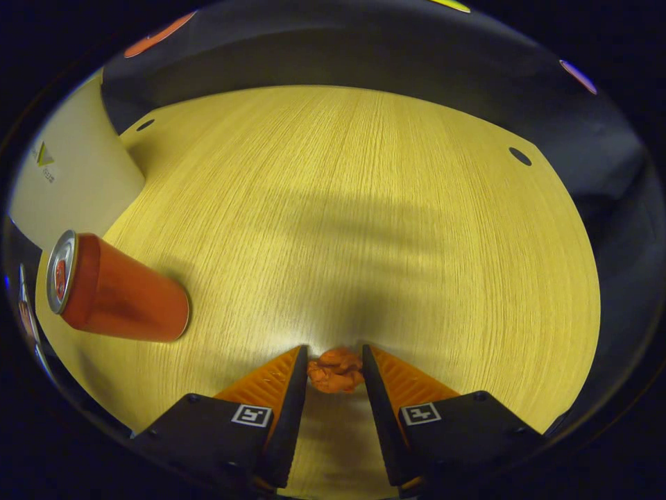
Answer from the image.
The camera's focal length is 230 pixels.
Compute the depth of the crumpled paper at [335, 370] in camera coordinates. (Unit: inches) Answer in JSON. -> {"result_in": 4.6}
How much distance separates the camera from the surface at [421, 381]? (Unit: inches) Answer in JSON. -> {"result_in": 3.5}
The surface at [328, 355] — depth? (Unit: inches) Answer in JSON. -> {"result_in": 4.9}
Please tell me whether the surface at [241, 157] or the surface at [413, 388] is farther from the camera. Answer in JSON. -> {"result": "surface at [241, 157]"}
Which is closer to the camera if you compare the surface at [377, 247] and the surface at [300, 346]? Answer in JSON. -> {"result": "surface at [300, 346]"}
